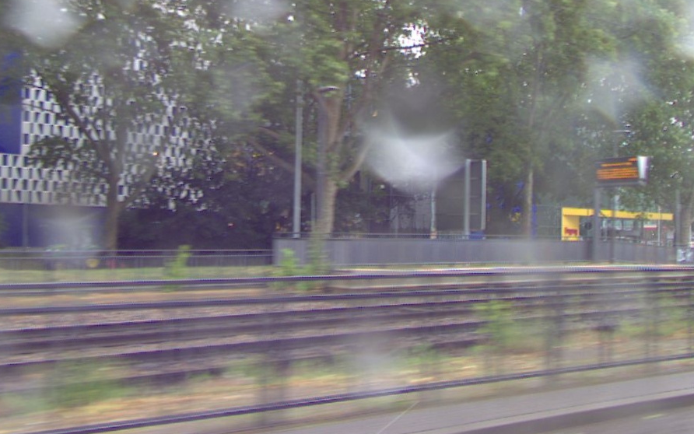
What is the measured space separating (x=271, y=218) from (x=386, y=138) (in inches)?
444

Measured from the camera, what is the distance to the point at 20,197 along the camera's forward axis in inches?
1980

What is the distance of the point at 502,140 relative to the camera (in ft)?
141

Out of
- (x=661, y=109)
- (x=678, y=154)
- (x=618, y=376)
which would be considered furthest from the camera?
(x=678, y=154)

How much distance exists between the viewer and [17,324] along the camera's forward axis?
37.1ft

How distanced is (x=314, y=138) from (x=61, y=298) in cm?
2032

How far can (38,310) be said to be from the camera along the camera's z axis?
12.7 metres

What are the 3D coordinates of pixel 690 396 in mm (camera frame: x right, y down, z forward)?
(2927, 1489, 7068)

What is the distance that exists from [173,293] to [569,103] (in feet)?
137

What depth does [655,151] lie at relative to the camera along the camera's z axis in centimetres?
4969

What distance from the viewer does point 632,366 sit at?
7527 mm

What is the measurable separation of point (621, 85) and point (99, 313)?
33787 millimetres

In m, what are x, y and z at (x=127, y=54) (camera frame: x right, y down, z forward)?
(-14.47, -10.27, 49.12)

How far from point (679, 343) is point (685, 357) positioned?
0.83 m

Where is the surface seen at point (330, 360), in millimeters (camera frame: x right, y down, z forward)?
(-203, 1482, 8264)

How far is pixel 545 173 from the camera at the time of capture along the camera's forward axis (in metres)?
68.5

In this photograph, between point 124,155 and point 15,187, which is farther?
point 15,187

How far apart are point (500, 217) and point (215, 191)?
2917 cm

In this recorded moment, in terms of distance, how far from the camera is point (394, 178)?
187ft

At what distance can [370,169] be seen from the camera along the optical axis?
54213 millimetres

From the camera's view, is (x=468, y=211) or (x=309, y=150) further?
(x=468, y=211)

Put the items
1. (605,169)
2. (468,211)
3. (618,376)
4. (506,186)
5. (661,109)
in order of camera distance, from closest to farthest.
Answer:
1. (618,376)
2. (605,169)
3. (468,211)
4. (661,109)
5. (506,186)

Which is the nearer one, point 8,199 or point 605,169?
point 605,169
